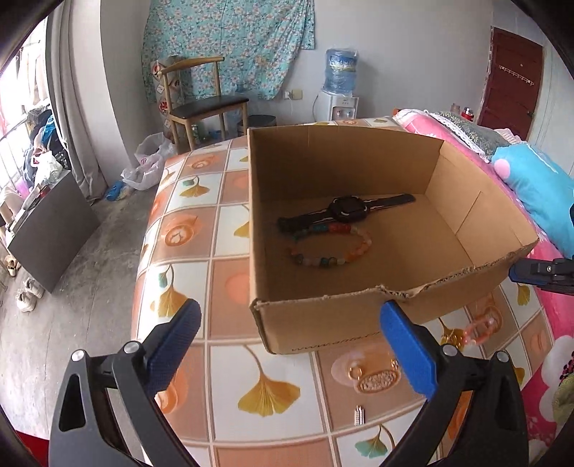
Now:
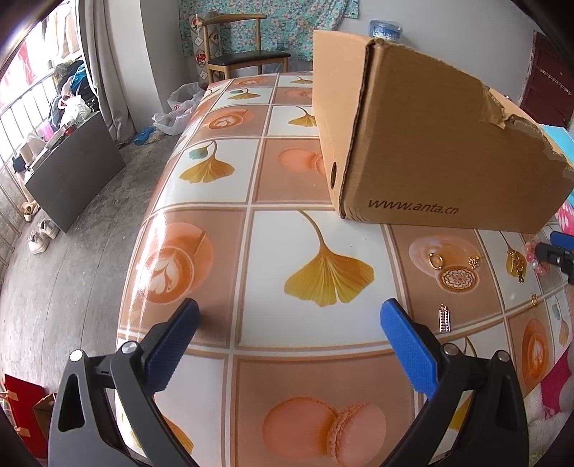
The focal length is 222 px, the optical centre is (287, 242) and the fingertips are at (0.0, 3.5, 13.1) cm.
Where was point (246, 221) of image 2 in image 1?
[205, 356]
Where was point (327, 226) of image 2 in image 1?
[265, 358]
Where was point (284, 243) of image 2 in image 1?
[234, 374]
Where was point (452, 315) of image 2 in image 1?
[367, 411]
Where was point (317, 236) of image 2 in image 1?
[257, 367]
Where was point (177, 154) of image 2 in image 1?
[144, 271]
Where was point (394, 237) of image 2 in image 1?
[319, 360]
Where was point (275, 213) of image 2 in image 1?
[226, 348]
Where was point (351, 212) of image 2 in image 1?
[281, 351]
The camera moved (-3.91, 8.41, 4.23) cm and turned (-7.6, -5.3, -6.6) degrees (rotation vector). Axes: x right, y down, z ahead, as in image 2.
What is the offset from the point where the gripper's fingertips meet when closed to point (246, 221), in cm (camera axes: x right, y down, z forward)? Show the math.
Match in image 1: (205, 356)
Lens distortion: too large to triangulate
Depth ≈ 14.5 cm
Right of the camera = (x - centre x) · depth / focal length = (246 - 287) · 14.5 / 222 = -2.7 cm
Down from the camera = (y - centre y) · depth / focal length = (221 - 242) · 14.5 / 222 = -1.4 cm
From the fingertips = (right, down, depth) - fingertips = (-2.7, -1.4, 14.5) - (0.0, 3.5, 13.1) = (-2.7, -4.9, 1.4) cm
Between the fingers? no
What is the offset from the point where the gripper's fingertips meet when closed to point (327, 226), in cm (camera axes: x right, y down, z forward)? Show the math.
Match in image 1: (265, 358)
Lens distortion: too large to triangulate
Depth ≈ 14.3 cm
Right of the camera = (x - centre x) · depth / focal length = (327 - 287) · 14.3 / 222 = 2.6 cm
Down from the camera = (y - centre y) · depth / focal length = (226 - 242) · 14.3 / 222 = -1.0 cm
From the fingertips = (right, down, depth) - fingertips = (2.6, -1.0, 14.3) - (0.0, 3.5, 13.1) = (2.6, -4.5, 1.2) cm
Between the fingers? no
